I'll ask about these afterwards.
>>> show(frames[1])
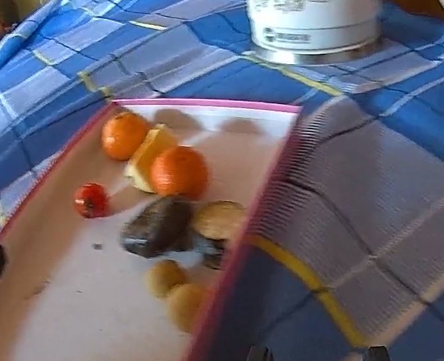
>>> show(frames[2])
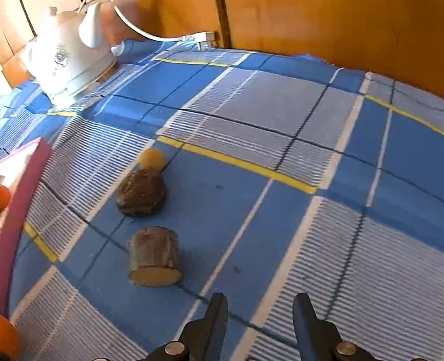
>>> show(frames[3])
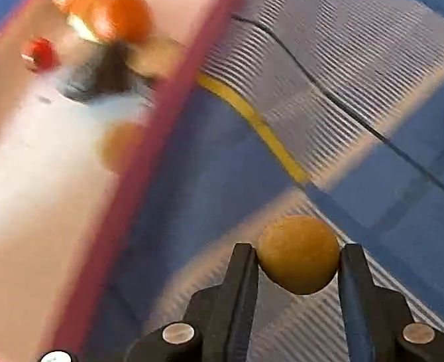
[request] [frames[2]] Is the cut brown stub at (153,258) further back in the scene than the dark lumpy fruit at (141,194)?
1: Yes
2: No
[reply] 2
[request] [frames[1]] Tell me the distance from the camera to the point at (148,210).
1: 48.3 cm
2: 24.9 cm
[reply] 2
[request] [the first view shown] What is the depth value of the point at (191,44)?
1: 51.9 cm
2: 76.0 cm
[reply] 1
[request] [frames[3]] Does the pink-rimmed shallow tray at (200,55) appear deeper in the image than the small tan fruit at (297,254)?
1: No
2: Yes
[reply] 2
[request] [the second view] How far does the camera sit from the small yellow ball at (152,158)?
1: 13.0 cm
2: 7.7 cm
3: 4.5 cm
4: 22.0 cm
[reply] 4
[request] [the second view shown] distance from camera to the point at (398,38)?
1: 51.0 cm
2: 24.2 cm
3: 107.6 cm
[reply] 2
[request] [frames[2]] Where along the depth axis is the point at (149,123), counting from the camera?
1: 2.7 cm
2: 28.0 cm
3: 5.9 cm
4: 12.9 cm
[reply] 2
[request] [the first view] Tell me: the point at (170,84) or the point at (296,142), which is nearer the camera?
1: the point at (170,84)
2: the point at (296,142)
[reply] 2
